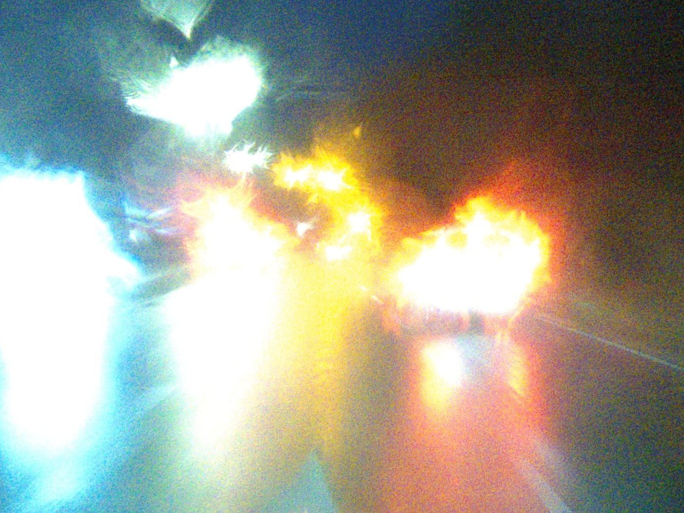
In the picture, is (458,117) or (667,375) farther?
(458,117)

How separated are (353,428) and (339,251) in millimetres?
42805

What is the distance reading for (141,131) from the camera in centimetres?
2163

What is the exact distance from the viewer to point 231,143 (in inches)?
2129

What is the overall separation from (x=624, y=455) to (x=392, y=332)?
8.08 meters

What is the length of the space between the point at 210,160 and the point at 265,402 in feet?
155

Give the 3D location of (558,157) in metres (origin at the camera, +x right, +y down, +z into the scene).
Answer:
(9.05, -3.95, 33.74)

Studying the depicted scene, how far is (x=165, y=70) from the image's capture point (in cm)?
2145

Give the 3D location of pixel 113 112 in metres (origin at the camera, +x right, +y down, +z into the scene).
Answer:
(-5.93, -3.58, 21.31)

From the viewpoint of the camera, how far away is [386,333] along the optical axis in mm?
14336

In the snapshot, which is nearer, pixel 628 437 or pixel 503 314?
pixel 628 437

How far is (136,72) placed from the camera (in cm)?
2152

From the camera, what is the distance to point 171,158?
21836 millimetres

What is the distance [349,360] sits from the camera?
10980 millimetres

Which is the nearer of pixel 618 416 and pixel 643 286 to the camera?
pixel 618 416

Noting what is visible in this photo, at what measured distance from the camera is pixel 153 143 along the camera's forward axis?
71.3 feet

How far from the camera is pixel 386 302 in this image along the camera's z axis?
1458 cm

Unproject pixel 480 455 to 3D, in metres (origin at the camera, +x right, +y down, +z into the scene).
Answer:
(1.06, 1.46, 6.19)

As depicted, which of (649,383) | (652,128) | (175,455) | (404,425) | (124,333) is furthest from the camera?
(652,128)

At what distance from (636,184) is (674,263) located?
36.5 ft

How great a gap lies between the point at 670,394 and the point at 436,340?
6057 mm

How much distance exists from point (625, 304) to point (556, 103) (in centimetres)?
1633

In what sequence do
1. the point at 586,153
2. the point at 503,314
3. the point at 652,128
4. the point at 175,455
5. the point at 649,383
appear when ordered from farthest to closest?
the point at 586,153 → the point at 652,128 → the point at 503,314 → the point at 649,383 → the point at 175,455
